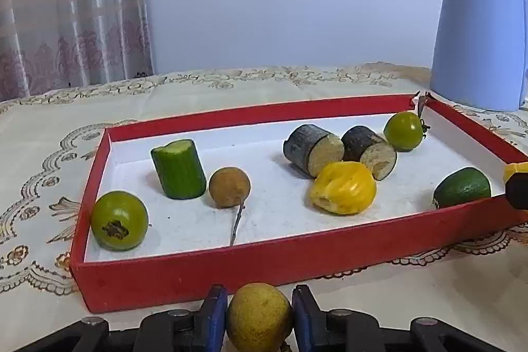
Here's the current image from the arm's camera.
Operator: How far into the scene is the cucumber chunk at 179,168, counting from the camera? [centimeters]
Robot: 26.3cm
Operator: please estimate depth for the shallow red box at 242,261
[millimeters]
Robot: 183mm
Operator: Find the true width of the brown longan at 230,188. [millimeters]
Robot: 29mm
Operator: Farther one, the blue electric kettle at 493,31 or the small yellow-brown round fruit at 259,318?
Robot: the blue electric kettle
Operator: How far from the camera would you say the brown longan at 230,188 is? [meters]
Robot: 0.253m
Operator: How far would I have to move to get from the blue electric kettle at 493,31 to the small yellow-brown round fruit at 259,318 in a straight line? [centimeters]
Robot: 51.3cm
